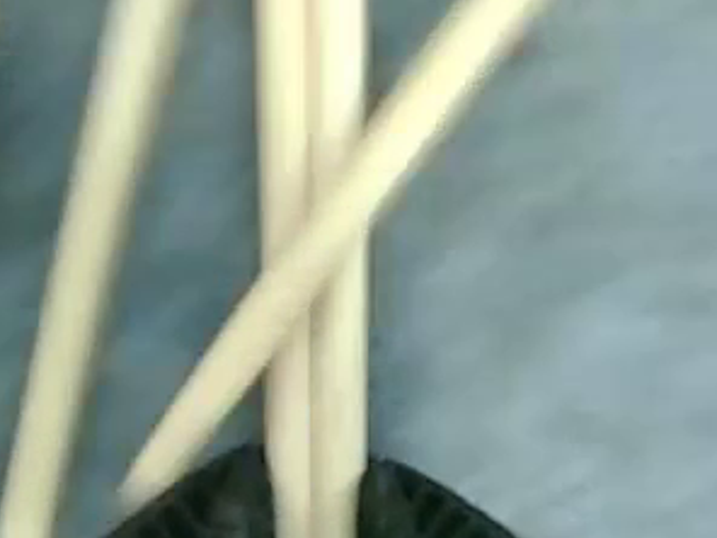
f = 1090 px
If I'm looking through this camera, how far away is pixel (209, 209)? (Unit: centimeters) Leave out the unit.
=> 13.8
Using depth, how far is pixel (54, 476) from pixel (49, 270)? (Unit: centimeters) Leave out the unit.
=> 2.6
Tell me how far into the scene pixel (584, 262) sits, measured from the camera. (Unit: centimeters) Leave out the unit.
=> 13.3
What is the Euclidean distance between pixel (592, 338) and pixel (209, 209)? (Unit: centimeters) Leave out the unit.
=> 5.1
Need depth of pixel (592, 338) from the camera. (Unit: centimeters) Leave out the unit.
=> 13.5
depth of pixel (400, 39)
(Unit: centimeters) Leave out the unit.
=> 13.1
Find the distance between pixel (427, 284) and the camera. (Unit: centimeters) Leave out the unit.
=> 13.5
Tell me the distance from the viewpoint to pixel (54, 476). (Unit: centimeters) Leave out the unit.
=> 13.9
